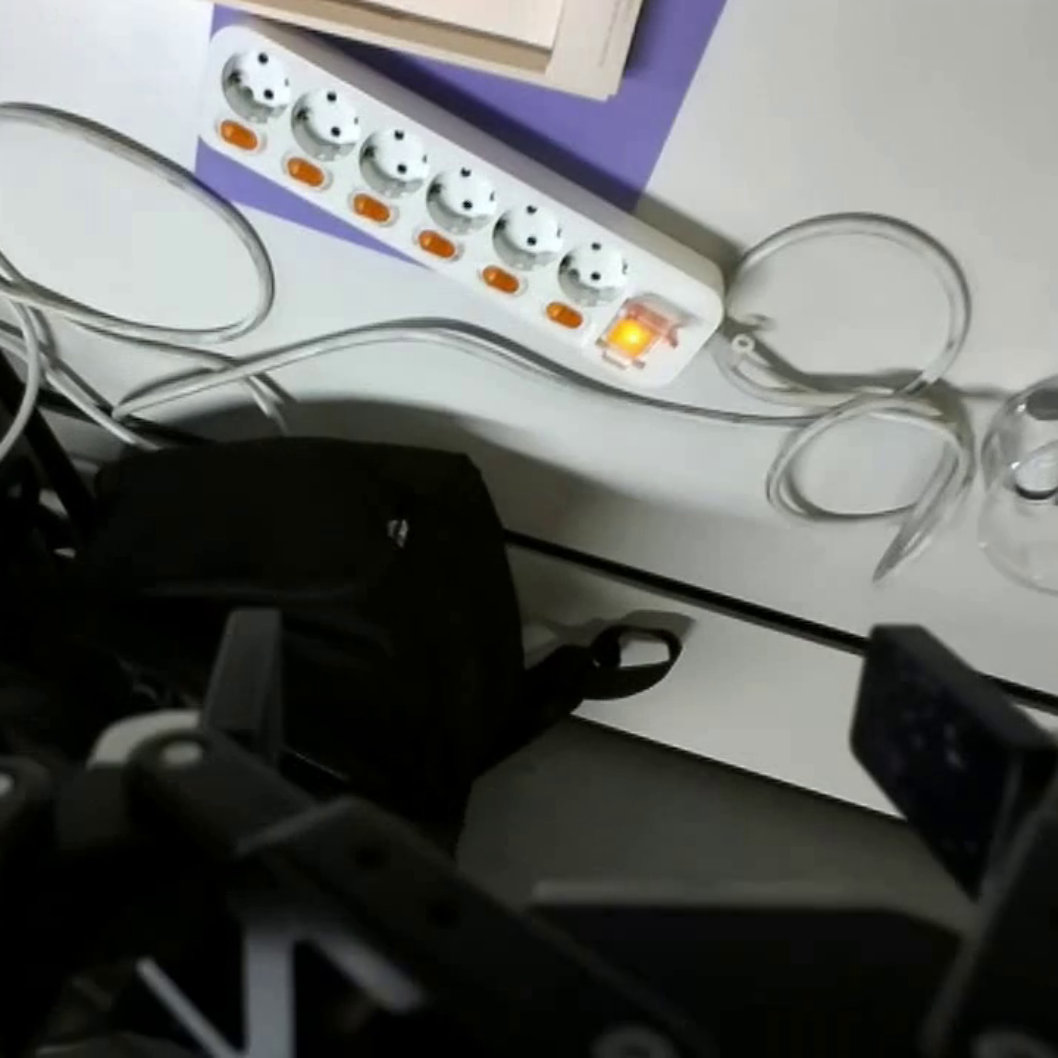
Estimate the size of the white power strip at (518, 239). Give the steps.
Real span ≈ 31.2 cm
Opposite edges: (208, 63), (702, 344)
Span in pixels = √((702 − 208)² + (344 − 63)²) = 568 px
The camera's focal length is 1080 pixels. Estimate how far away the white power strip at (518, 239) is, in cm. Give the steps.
Distance from the camera = focal length × real span / span in pixels = 1080 × 31.2 / 568 = 59.3 cm
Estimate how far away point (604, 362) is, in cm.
63.4
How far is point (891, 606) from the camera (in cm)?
74.2
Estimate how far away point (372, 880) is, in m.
0.089
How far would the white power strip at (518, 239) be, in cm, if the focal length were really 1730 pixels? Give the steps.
Distance from the camera = focal length × real span / span in pixels = 1730 × 31.2 / 568 = 95.0 cm
